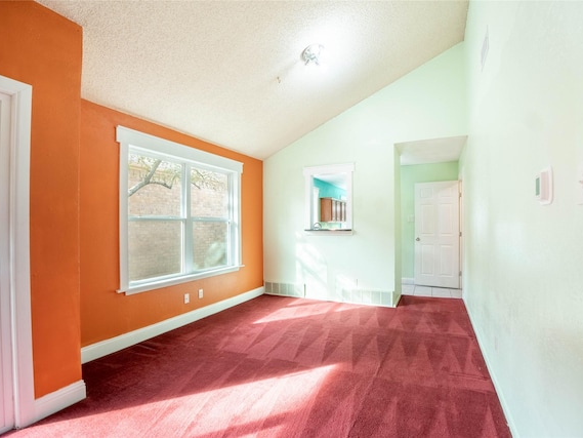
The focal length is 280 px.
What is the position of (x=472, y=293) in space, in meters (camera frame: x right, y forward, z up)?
(2.08, 3.18, -0.86)

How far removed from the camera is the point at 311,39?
2.70 m

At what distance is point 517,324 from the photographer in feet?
4.81

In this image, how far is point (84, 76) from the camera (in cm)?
230

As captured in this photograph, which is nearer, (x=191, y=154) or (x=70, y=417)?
(x=70, y=417)

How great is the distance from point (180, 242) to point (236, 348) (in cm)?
142

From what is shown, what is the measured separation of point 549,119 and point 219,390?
2.41 metres

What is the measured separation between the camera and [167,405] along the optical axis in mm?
1887

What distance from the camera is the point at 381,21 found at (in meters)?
2.76

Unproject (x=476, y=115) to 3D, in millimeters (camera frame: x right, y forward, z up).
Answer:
(1835, 2736, 1025)

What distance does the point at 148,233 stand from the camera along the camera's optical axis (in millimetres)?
3062

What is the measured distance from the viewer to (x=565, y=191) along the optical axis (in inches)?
35.9

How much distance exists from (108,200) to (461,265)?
16.9 feet

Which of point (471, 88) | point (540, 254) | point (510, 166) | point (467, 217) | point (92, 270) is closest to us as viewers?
point (540, 254)

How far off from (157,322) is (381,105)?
395 centimetres

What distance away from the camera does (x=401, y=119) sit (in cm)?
387

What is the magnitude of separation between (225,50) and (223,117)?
2.96 ft

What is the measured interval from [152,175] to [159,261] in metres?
0.93

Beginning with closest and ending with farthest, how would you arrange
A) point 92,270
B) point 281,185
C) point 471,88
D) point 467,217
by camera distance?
point 92,270 < point 471,88 < point 467,217 < point 281,185

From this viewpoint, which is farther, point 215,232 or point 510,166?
point 215,232

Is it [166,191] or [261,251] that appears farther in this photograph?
[261,251]

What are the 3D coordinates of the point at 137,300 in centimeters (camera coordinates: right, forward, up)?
(-153, 291, -81)

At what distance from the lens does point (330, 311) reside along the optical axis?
3829 mm
